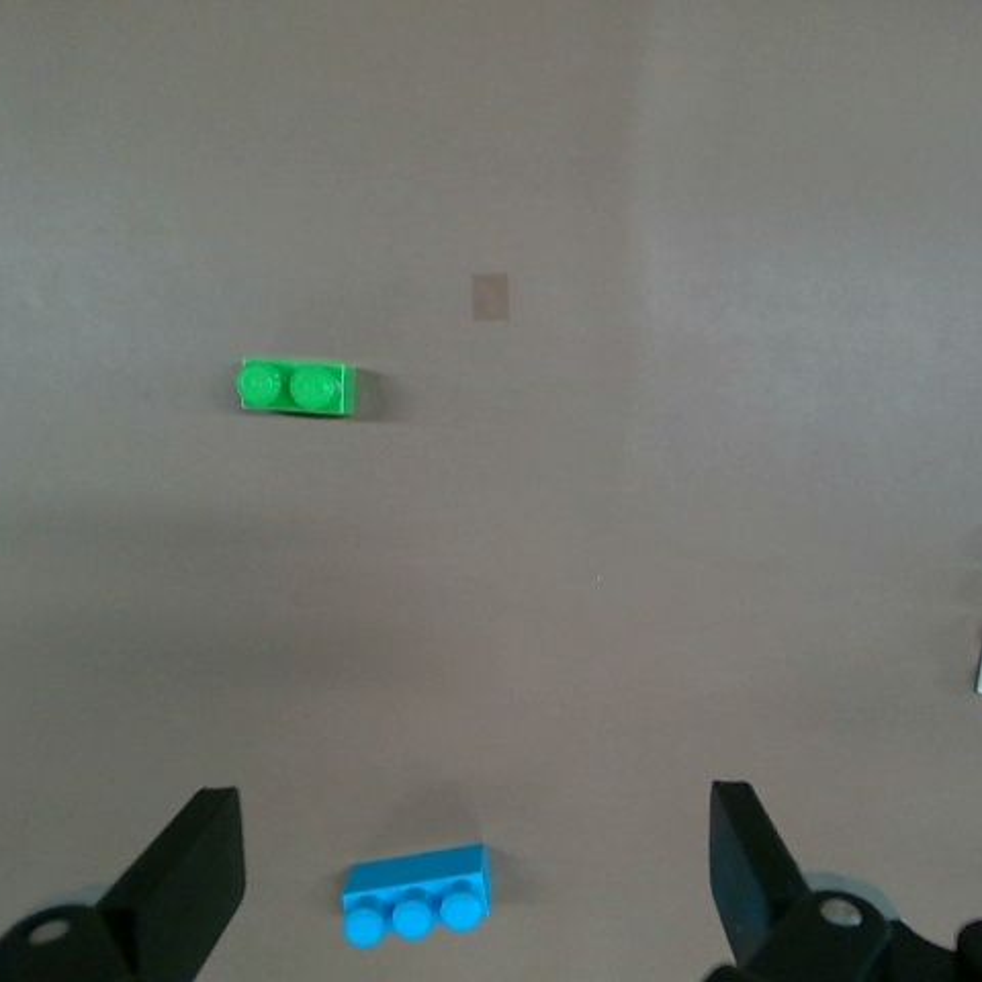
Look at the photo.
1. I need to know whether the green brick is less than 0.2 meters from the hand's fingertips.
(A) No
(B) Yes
(A)
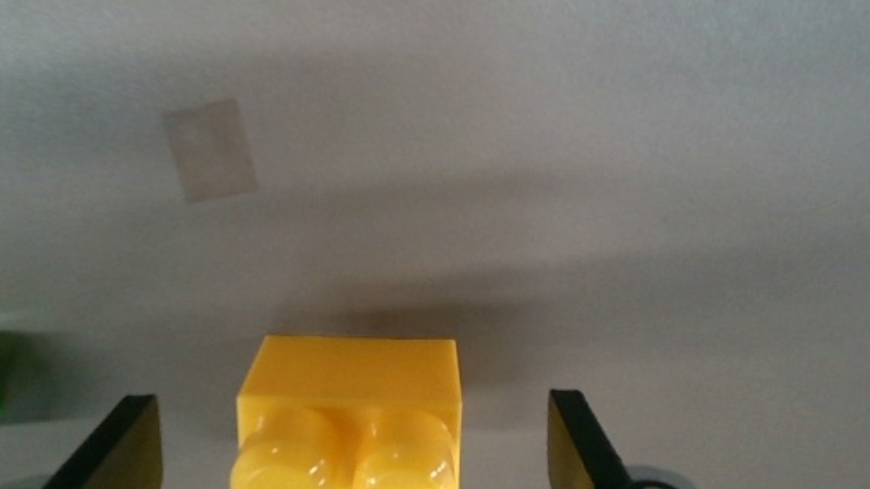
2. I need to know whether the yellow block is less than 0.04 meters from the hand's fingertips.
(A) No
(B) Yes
(B)
